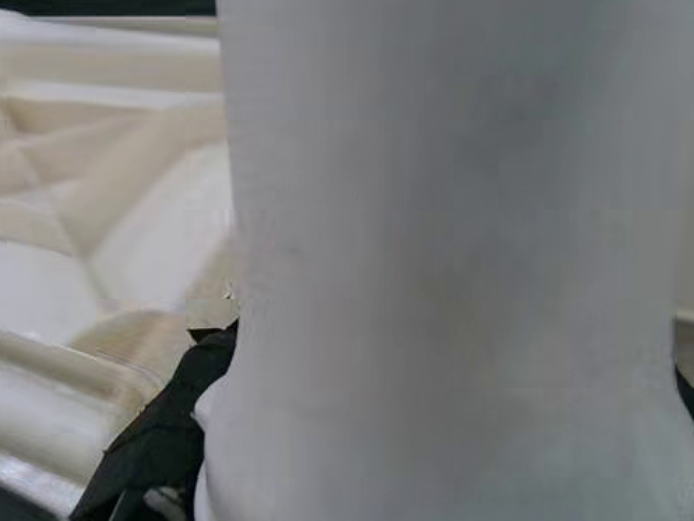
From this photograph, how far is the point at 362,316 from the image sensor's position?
6.1 cm

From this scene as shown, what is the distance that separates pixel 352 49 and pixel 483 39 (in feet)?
0.042

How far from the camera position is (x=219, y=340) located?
0.085 metres

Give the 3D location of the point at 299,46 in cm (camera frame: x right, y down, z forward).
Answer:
(-0.5, -2.3, 6.1)

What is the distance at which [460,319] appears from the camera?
0.198 feet

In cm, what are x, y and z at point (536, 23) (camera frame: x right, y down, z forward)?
(1.9, -2.3, 5.5)

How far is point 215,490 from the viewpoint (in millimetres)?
61

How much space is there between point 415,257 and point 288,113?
2.1cm

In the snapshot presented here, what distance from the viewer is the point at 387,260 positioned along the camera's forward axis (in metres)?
0.061

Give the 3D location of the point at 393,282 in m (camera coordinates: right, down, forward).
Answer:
(0.005, 0.002, 0.061)

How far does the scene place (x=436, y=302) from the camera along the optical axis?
0.198 ft

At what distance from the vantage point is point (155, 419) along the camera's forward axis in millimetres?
70

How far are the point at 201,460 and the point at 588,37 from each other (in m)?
0.062

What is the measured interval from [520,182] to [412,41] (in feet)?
0.058

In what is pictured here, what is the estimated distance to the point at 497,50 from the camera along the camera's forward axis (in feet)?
0.182

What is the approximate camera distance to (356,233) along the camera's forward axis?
62 mm
